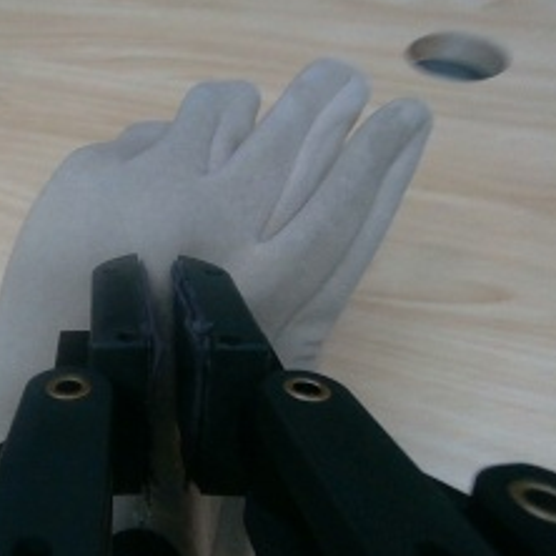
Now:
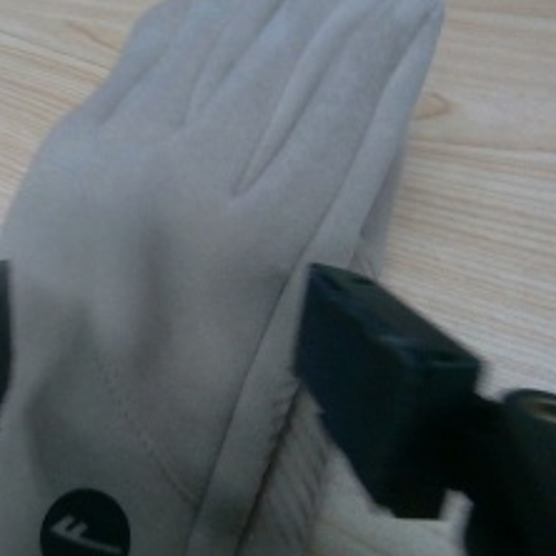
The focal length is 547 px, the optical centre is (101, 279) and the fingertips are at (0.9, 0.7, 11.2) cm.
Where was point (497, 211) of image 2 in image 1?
[406, 351]
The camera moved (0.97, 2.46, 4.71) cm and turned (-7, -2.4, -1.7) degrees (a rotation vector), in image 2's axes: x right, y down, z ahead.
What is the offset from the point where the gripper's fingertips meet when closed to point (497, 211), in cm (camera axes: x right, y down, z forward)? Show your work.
In image 1: (406, 351)
Lens distortion: small
Corrected for the turn = (406, 351) rotated by (7, 2.4, 1.7) degrees = (432, 294)
Shift in y = 294 - 211 = 83 px
Pixels from centre = 294 - 279 = 15 px
Depth = (focal length * move down - pixels from centre * move ahead) / shift = (547 * 2.46 - 15 * 4.71) / 83 = (1345.62 - 70.65) / 83 = 1274.97 / 83 = 15.4 cm
Right of the camera: about 11.3 cm
Down from the camera: about -1.9 cm
Offset = (right, down, depth) - fingertips = (11.3, -1.9, 15.4) - (0.9, 0.7, 11.2) = (10.4, -2.6, 4.2) cm
Between the fingers? no
